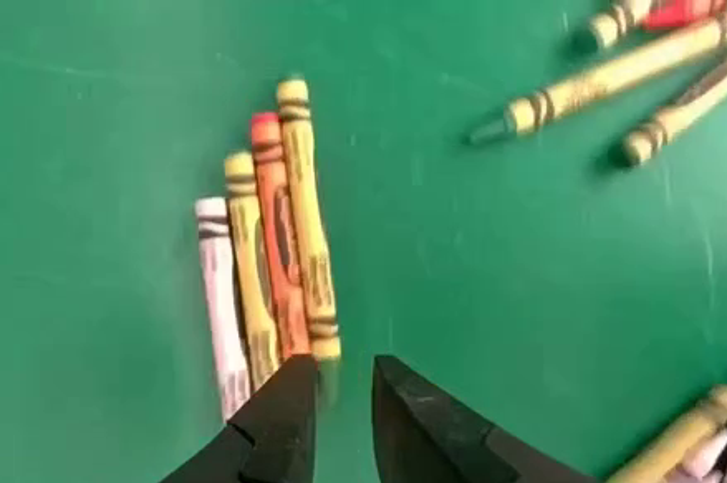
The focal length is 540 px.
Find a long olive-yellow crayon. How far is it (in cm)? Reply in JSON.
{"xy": [295, 108], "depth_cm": 14.9}
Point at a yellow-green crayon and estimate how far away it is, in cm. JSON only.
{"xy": [722, 30], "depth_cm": 15.5}
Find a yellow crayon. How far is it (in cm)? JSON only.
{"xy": [244, 205], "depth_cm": 14.9}
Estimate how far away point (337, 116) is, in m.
0.156
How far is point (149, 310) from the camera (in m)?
0.154
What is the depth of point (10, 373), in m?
0.152
